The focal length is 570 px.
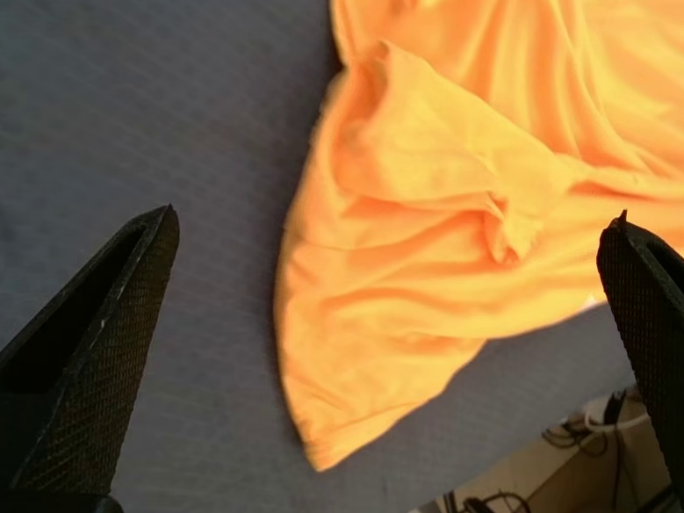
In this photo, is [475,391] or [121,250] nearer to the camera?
[121,250]

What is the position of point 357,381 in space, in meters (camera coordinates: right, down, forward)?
(0.007, 0.059, 0.265)

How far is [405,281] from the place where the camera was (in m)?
0.282

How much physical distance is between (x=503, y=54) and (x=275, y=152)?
150 millimetres

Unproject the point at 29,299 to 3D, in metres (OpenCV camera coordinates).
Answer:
(-0.106, 0.014, 0.190)

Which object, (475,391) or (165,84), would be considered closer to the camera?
(165,84)

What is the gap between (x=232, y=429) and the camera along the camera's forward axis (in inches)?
9.55

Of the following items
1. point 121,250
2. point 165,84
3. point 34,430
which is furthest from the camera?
point 165,84

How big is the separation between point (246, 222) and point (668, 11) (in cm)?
37.1

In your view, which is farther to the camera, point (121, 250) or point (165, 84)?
point (165, 84)

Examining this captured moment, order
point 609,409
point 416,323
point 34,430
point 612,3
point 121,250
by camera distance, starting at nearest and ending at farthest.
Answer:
point 34,430 → point 121,250 → point 416,323 → point 612,3 → point 609,409

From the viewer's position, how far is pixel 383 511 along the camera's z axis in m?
0.307

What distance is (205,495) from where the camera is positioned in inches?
9.39

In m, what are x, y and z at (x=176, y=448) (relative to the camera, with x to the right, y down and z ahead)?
(-0.067, 0.077, 0.227)

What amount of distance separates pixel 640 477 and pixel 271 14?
5.013 feet

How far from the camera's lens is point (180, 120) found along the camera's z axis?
8.48 inches

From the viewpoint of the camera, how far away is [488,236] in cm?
29.6

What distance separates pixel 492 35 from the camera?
299 mm

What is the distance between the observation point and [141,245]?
0.101 metres

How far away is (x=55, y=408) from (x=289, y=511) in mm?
222

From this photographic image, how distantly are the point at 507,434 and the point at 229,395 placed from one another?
0.210 m

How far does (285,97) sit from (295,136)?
17mm

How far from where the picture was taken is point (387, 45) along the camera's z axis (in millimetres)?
232
